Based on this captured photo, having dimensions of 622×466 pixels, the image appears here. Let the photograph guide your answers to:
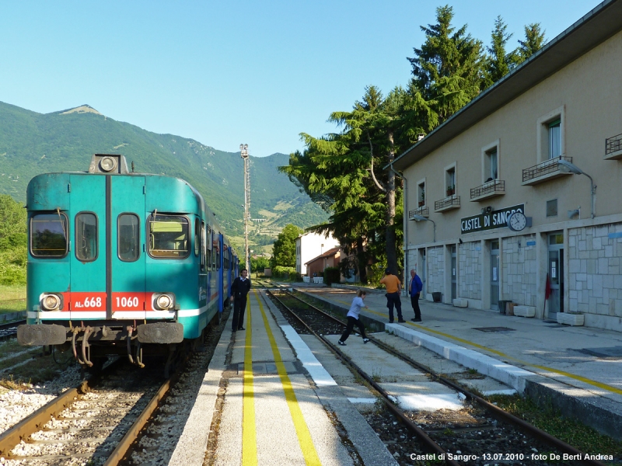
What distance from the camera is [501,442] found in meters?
5.56

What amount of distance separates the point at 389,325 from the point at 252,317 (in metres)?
6.18

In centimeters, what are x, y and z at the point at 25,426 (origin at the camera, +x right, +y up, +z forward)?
(-295, -199, 561)

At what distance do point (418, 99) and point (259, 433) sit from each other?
88.5ft

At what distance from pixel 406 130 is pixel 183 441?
2742 centimetres

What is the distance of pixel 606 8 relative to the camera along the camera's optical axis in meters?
11.1

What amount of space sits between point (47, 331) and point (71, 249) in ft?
3.74

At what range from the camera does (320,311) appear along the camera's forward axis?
21484mm

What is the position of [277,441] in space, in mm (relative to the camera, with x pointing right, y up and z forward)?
(-312, -1974, 5148)

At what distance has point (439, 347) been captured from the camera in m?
10.4

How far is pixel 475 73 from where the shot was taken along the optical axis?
121ft

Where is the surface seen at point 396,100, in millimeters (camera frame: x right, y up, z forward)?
(6593, 10173, 41781)

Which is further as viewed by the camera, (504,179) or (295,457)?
(504,179)

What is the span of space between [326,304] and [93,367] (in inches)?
661

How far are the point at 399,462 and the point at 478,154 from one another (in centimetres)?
1607

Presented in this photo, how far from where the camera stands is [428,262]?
2444 cm

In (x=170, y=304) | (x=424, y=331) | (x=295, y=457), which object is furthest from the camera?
(x=424, y=331)

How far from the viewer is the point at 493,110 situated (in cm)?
1831

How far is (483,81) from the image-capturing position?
38.1 meters

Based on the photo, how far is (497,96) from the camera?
56.0 feet

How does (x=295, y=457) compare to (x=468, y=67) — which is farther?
(x=468, y=67)

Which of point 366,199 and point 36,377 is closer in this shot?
point 36,377

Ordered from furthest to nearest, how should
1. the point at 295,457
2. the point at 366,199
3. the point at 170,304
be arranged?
the point at 366,199 → the point at 170,304 → the point at 295,457
